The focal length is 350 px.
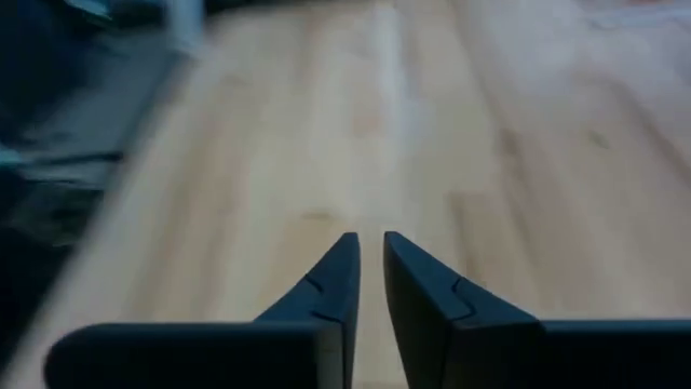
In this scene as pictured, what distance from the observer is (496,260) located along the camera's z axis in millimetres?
231

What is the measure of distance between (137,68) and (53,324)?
34.4cm

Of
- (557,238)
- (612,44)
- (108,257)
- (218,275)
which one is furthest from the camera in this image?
(612,44)

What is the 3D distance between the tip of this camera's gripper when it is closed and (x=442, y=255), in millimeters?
144

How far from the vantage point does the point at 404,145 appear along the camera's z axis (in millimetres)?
307

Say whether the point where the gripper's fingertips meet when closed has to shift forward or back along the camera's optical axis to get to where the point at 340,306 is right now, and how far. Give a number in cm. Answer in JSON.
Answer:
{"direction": "back", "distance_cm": 4.6}

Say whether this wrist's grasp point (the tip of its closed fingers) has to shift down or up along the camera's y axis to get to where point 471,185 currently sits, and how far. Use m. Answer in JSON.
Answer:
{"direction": "up", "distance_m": 0.024}

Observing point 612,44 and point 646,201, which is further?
point 612,44

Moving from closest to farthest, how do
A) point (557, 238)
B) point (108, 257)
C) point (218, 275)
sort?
point (557, 238) < point (218, 275) < point (108, 257)

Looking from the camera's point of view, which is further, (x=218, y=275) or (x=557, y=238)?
(x=218, y=275)

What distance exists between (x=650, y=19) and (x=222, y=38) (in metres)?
0.498

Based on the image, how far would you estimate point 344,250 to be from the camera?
90 millimetres

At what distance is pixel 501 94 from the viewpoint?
1.071 ft

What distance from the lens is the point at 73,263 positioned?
0.283 m

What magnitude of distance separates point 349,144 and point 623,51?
282 mm

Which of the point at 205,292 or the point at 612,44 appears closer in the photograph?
the point at 205,292

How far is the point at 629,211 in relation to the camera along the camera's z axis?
9.32 inches

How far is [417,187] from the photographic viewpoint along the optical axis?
27.7cm

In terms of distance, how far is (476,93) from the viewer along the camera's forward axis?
33.3 cm

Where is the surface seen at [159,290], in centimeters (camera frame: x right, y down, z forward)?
(-13.6, 7.2, 25.7)

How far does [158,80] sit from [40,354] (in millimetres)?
321

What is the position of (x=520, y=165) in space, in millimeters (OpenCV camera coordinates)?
(139, -21, 274)

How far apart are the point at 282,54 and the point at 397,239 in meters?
0.388

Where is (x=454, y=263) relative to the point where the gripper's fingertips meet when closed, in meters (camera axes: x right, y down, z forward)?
(0.063, 0.029, 0.126)

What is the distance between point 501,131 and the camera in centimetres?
29.8

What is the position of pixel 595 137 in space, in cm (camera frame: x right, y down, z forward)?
(20.2, -4.4, 27.9)

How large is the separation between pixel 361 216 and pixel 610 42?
314 mm
